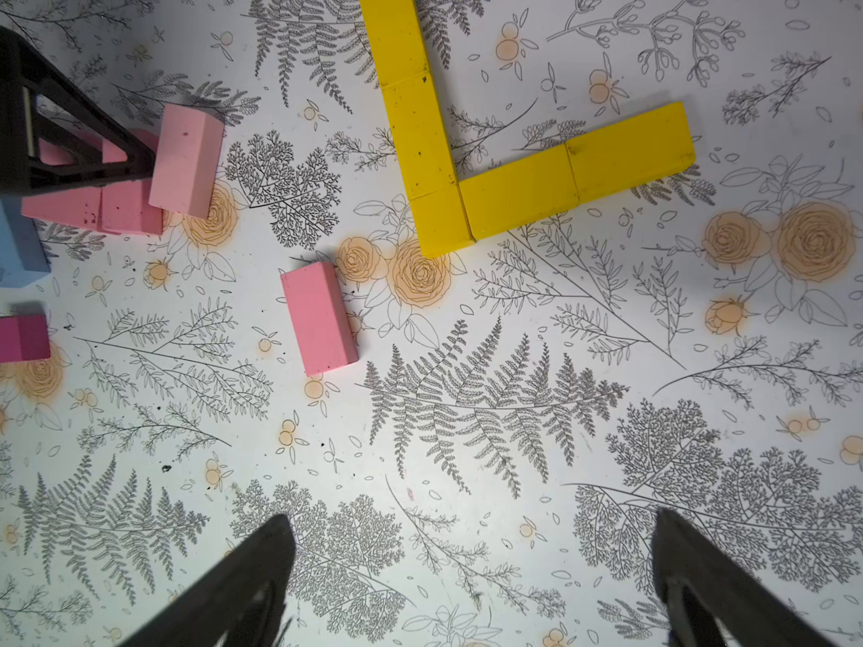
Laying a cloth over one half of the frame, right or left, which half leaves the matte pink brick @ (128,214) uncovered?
right
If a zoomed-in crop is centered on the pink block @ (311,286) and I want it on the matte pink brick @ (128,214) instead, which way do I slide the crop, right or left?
left
